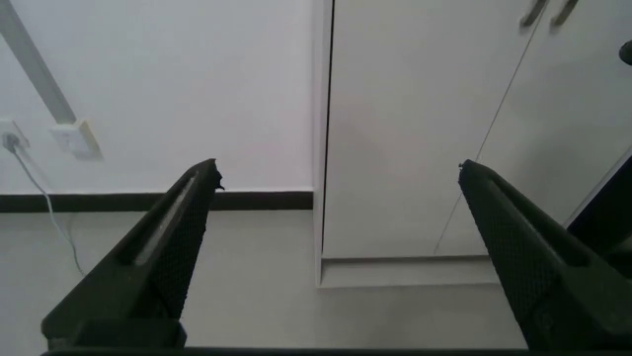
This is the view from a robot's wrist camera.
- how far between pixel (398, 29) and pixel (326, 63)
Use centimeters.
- 10.0 centimeters.
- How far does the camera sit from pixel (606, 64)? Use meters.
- 0.445 meters.
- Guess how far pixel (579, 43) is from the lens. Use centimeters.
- 42.5 centimeters.
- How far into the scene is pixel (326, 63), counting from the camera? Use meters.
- 0.424 meters.
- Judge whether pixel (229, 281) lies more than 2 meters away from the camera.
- No.
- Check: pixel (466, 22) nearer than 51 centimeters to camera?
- Yes.
